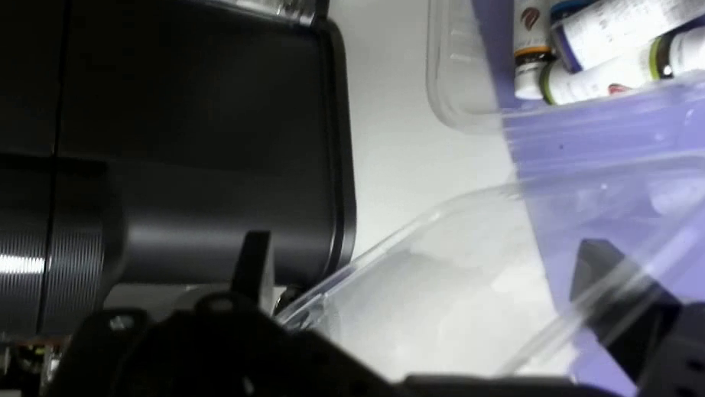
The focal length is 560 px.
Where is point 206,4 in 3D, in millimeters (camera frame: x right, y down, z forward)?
(-132, -177, 500)

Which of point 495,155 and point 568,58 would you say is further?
point 495,155

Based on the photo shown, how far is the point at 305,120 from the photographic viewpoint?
49.0cm

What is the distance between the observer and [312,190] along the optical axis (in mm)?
465

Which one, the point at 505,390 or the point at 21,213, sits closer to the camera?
the point at 505,390

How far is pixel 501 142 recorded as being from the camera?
0.339m

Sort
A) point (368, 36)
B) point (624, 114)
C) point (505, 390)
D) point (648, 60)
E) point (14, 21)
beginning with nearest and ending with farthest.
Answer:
point (505, 390) < point (648, 60) < point (624, 114) < point (14, 21) < point (368, 36)

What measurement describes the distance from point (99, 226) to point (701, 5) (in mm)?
345

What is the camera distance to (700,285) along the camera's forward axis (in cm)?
24.1

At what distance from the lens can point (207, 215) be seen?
0.411m

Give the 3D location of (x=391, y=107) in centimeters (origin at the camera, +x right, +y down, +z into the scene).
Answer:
(3.1, -7.2, 44.3)

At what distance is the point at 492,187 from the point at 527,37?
93mm

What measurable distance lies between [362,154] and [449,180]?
0.380 feet

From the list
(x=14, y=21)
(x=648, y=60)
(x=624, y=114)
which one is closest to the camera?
(x=648, y=60)

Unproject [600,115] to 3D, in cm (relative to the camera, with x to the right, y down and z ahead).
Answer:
(12.1, -4.1, 28.2)

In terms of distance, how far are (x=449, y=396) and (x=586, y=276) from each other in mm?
81

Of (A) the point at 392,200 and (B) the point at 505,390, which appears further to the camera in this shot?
(A) the point at 392,200

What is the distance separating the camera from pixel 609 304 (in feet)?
0.474

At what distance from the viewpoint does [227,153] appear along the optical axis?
43.8cm

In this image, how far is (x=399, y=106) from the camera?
0.435 meters

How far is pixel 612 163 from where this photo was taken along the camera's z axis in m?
0.277

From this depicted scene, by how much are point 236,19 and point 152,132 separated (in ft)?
0.509

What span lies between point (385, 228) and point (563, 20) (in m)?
0.222
